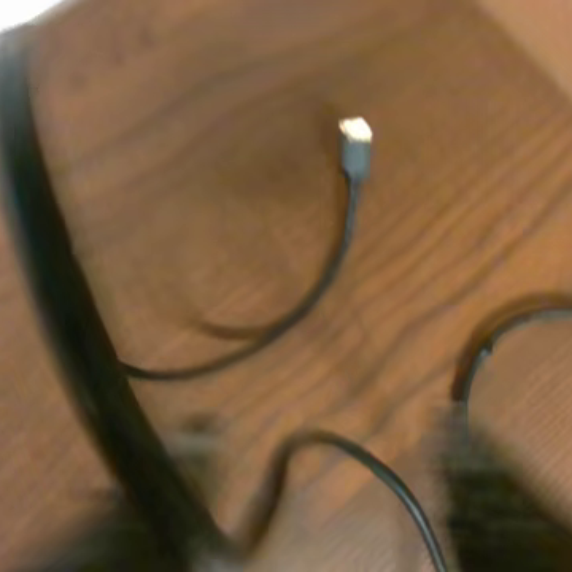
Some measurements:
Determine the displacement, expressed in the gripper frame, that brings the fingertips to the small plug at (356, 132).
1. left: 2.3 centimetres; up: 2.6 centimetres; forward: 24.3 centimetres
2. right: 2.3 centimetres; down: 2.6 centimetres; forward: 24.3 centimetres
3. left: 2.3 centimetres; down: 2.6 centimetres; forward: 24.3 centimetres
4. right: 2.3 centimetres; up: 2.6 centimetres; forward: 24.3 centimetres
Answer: 4.
